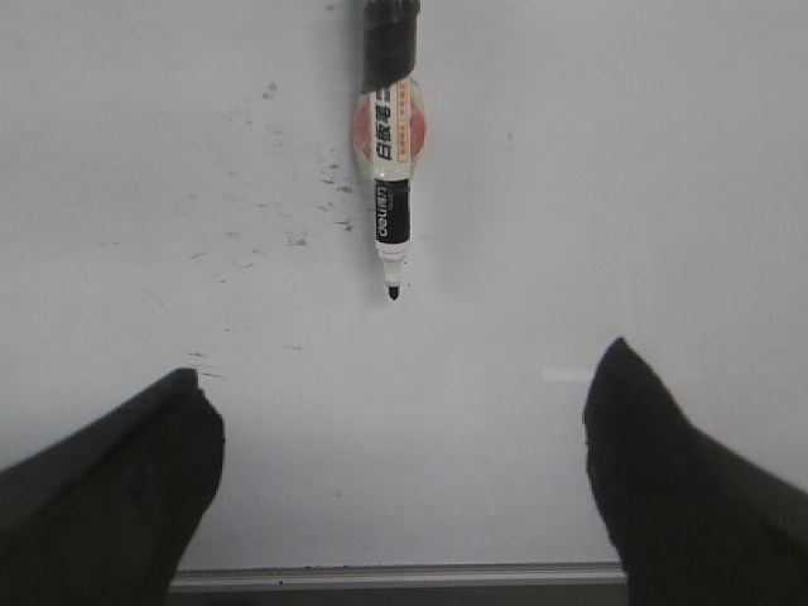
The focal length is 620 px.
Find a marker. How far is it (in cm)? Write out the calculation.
Location: (388, 120)
Endpoints: (357, 149), (419, 149)
Size in pixels = 419 - 357 = 62 px
Real size ≈ 2.5 cm
Distance = focal length × real size / size in pixels = 620 × 2.5 / 62 = 25.0 cm
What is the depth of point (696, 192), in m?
0.283
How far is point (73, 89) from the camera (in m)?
0.253
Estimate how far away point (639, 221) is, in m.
0.288
